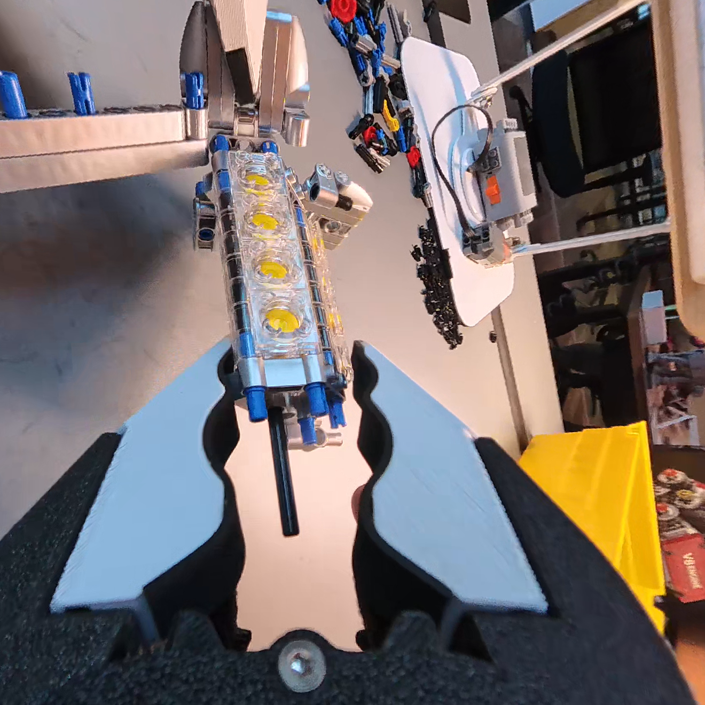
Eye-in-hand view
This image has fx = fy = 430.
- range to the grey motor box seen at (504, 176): 39.9 centimeters
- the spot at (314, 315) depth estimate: 12.0 centimeters
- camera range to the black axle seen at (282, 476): 11.2 centimeters
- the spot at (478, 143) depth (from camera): 42.2 centimeters
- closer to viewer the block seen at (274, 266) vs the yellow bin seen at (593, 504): The block
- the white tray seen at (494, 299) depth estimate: 44.9 centimeters
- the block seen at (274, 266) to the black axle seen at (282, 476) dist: 5.9 centimeters
